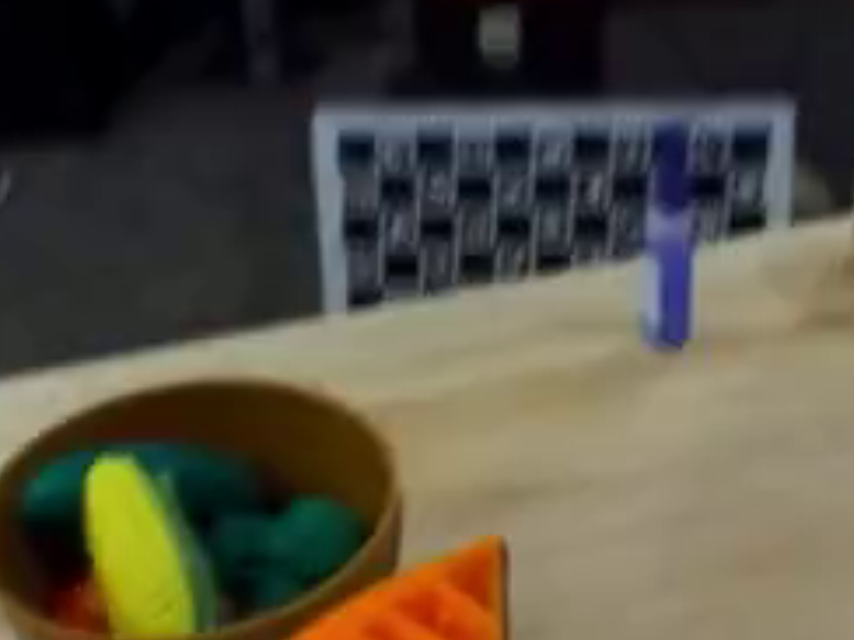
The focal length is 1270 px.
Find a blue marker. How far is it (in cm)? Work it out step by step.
Position in the image: (666, 288)
Opposite edges: (666, 124), (666, 347)
Apparent size = 347 - 124 = 223 px
Actual size ~ 11.3 cm
Distance = focal length * actual size / apparent size = 1270 * 11.3 / 223 = 64.4 cm
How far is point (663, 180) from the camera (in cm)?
61.3
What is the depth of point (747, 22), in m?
3.467
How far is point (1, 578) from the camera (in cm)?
41.4
